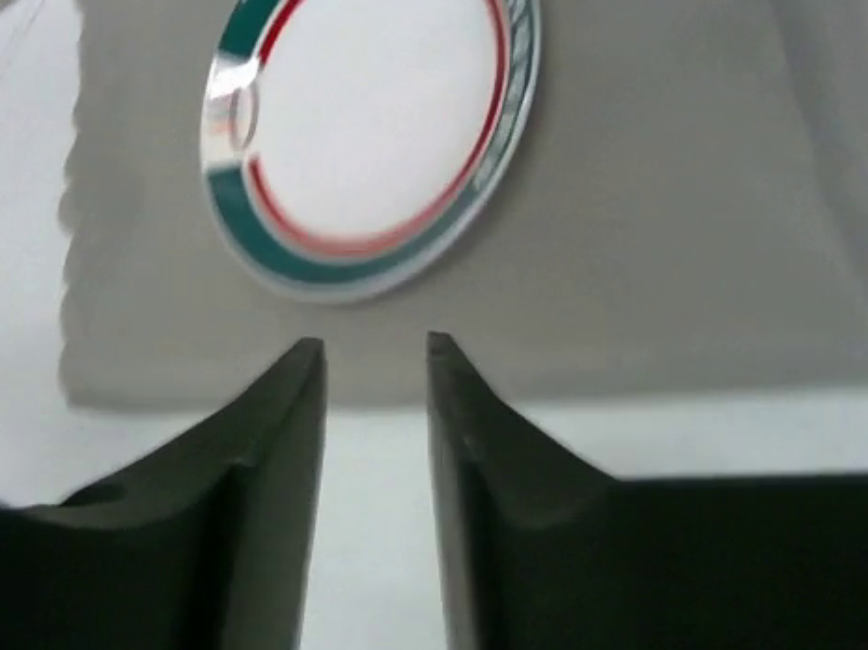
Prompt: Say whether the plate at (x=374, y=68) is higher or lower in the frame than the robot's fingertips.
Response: higher

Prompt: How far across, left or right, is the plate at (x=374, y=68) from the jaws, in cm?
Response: 0.7 cm to the left

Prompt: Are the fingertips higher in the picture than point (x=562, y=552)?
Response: yes

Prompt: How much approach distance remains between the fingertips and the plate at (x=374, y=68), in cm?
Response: roughly 21.2 cm

